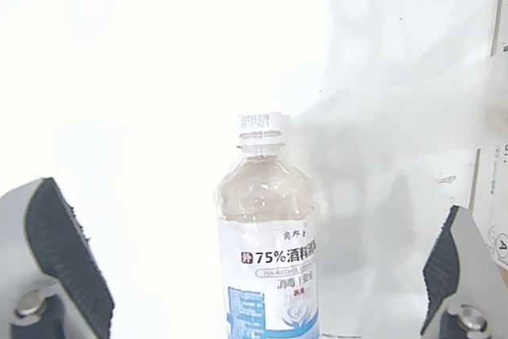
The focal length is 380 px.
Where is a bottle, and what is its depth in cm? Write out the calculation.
Location: (263, 200)
Endpoints: (220, 254), (315, 250)
Span in pixels = sqrt((315 - 220)^2 + (254 - 250)^2) = 95 px
True span ≈ 5.7 cm
Depth = focal length * true span / span in pixels = 380 * 5.7 / 95 = 22.8 cm
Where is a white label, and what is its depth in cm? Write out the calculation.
Location: (267, 261)
Endpoints: (223, 291), (316, 287)
Span in pixels = sqrt((316 - 223)^2 + (291 - 287)^2) = 93 px
True span ≈ 5.6 cm
Depth = focal length * true span / span in pixels = 380 * 5.6 / 93 = 22.9 cm
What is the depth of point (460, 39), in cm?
25.4
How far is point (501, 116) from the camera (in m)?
0.240
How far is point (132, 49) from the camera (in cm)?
26.7
